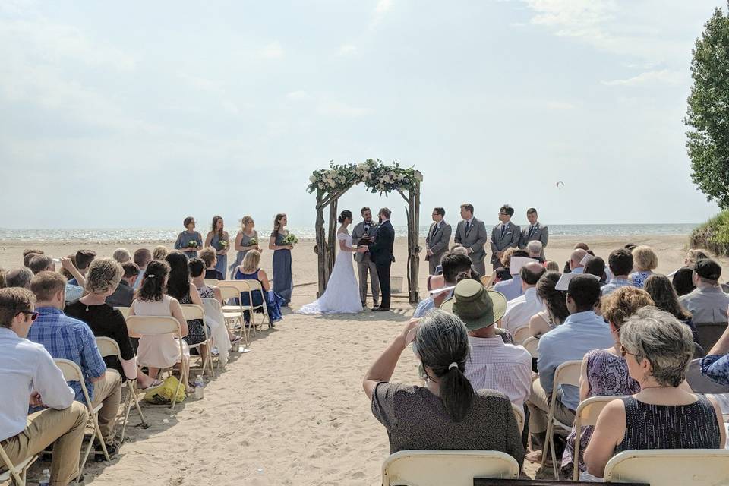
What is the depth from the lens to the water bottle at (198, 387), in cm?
643.8
